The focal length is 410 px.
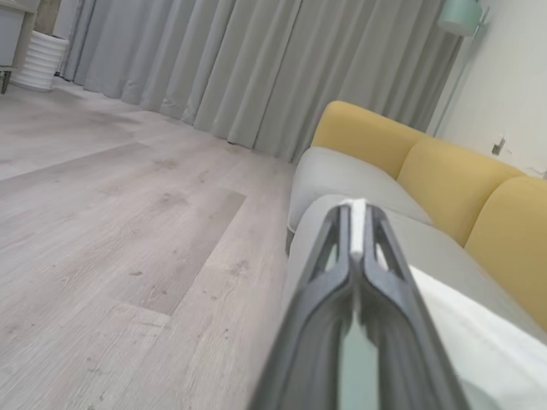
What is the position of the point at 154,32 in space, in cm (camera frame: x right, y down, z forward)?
(-92.5, -136.7, 337.3)

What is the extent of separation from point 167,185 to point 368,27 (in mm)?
2222

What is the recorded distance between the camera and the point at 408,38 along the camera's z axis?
3.23m

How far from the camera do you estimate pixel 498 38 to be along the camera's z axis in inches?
98.30

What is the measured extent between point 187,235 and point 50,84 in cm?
193.9

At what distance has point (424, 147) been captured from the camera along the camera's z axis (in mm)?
2296

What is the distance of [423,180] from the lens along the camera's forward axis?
208.6 centimetres

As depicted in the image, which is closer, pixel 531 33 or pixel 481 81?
pixel 531 33

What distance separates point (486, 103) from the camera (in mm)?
2354

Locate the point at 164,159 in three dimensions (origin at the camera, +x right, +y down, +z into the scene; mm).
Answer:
(-583, -252, 2395)

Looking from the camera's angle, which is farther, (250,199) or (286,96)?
(286,96)

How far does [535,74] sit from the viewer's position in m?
1.89

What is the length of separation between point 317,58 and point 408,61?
30.49 inches

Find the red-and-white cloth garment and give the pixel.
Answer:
(529, 385)

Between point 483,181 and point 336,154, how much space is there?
1.00 m

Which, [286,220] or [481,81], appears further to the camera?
[481,81]

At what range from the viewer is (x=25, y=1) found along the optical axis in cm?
284.3

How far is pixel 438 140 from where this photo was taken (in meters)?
2.26
